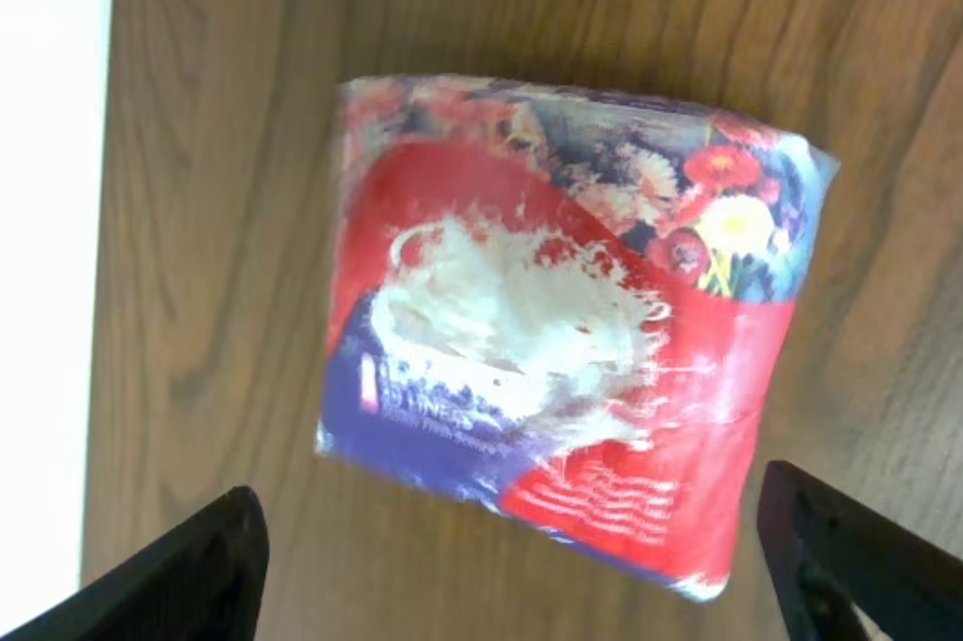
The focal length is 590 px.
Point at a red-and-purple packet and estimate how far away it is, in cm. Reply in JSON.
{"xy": [579, 223], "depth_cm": 14.2}
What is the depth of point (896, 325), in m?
0.172
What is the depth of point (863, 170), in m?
0.169
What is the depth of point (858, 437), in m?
0.181
